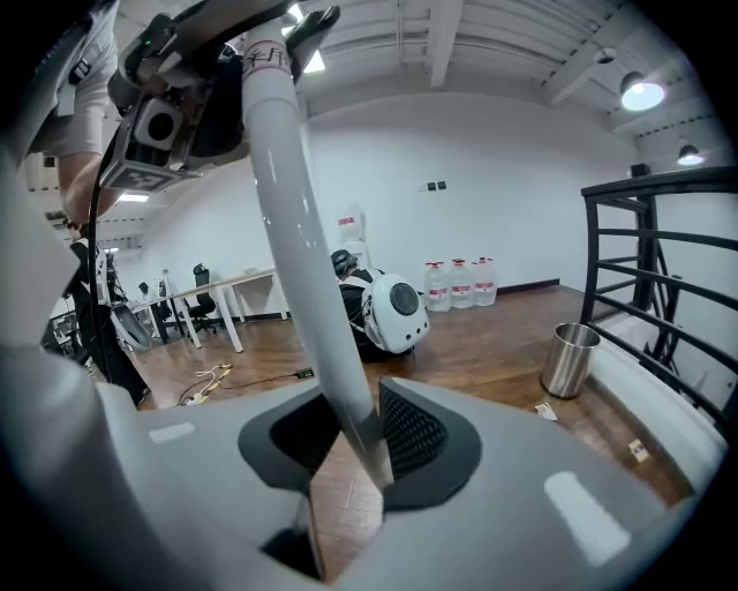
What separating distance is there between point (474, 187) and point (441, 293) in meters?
1.292

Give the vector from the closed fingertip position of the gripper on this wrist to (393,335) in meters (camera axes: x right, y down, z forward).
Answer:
(0.154, 0.180, 0.755)

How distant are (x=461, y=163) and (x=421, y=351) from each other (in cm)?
205.1

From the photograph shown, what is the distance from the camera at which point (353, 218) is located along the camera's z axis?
69.72 inches

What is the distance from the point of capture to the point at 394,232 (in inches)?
76.09

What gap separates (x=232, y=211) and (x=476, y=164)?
3.390 metres

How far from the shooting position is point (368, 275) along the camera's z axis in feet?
3.704

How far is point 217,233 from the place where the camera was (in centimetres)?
231.1

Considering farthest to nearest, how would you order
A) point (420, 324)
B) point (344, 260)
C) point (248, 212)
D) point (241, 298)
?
point (241, 298)
point (248, 212)
point (344, 260)
point (420, 324)

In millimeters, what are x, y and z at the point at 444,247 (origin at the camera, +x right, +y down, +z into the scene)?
(914, -481, 1871)

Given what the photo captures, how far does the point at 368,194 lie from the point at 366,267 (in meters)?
0.865

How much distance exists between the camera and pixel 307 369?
112.7 centimetres

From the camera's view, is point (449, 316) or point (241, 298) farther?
point (241, 298)

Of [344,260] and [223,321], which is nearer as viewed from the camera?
[344,260]

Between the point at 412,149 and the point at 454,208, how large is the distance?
0.839m

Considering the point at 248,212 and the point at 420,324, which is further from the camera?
the point at 248,212

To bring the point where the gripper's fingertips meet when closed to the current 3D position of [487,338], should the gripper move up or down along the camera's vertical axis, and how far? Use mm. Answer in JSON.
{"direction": "down", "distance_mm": 314}

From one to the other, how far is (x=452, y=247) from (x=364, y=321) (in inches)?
58.53

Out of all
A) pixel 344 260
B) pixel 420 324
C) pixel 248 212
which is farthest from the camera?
pixel 248 212

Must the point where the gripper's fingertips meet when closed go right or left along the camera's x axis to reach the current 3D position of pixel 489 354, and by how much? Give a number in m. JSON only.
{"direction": "right", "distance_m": 0.813}

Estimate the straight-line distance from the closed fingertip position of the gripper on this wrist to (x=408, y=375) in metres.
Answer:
1.009

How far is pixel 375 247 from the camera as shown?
2016mm

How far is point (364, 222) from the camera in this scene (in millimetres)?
1961

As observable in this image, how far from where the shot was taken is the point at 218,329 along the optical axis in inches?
92.03

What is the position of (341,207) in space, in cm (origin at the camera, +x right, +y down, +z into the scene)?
(-25.2, -90.5, 180.7)

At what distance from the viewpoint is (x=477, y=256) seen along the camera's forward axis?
5.971 ft

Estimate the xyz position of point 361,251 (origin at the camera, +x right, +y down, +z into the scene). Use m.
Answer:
(-0.035, -0.400, 1.788)
